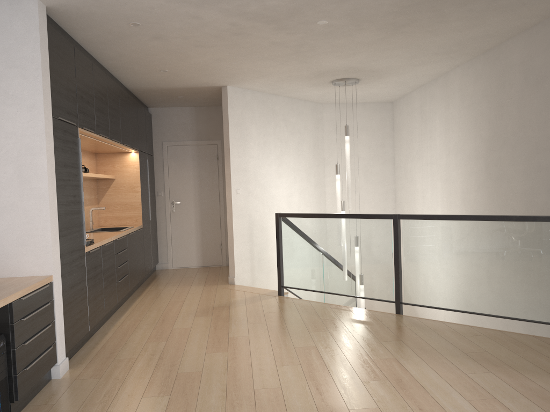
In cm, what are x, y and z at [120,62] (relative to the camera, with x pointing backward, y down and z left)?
(-506, -153, 164)

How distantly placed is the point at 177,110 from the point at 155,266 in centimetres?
262

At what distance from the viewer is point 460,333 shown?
13.4ft

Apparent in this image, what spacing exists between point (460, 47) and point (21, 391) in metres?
4.90

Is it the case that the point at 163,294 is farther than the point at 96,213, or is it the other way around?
the point at 96,213

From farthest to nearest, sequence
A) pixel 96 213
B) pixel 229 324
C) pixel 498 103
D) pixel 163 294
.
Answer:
pixel 96 213
pixel 163 294
pixel 498 103
pixel 229 324

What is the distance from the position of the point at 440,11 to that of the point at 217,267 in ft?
17.5

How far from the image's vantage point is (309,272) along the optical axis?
5472 mm

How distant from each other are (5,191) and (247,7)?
2.23 m

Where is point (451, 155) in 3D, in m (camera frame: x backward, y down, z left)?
(-6.09, -0.65, -2.26)

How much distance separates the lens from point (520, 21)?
4.22 metres

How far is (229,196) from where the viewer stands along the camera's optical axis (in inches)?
256

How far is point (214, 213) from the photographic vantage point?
804cm

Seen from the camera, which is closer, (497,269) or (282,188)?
(497,269)

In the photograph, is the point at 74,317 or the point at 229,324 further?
the point at 229,324

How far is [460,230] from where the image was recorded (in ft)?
14.2

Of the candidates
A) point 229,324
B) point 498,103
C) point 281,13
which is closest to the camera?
point 281,13

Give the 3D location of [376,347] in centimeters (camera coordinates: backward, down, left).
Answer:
(-381, 114, -81)

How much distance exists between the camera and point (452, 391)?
117 inches

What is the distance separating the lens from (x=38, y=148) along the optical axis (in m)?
3.36

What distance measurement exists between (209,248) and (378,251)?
152 inches

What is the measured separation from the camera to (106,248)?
4834 mm

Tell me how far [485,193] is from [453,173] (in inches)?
32.5
